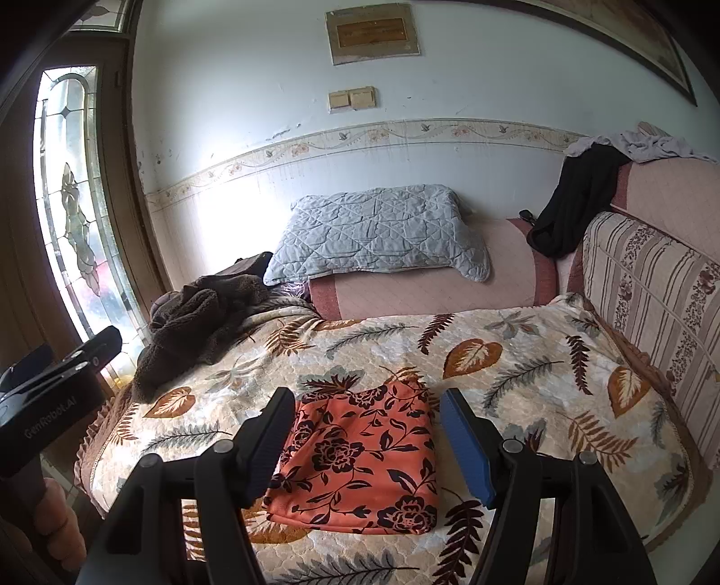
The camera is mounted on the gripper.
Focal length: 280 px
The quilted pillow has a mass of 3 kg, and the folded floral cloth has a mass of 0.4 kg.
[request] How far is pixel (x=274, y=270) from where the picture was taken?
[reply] approx. 782 millimeters
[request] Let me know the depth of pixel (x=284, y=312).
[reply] approx. 839 millimeters
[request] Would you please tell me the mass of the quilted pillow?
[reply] 3 kg
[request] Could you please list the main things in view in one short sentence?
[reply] A folded patterned cloth lies on a leaf-print cover, with a quilted pillow, cushions, dark fabric, a glass-panelled door, wall frames and a black gripper also in view.
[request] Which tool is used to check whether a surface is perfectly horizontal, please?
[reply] A spirit level
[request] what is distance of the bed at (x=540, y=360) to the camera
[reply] approx. 539 millimeters
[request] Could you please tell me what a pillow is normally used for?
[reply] Resting the head on
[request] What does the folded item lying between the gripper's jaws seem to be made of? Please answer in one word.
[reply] Fabric
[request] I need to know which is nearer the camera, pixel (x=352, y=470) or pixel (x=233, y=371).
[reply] pixel (x=352, y=470)
